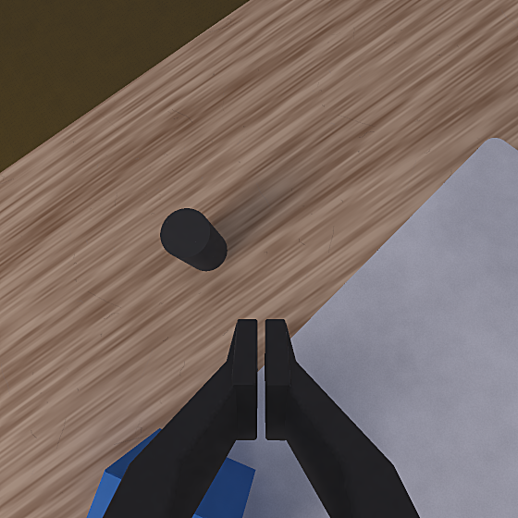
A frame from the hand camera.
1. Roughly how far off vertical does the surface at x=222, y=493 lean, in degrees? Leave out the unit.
0
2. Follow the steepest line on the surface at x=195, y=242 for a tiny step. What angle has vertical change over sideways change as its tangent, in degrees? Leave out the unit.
0
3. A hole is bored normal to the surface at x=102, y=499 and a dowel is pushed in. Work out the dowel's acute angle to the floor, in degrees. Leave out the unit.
90
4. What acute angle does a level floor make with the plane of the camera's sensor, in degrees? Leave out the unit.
13
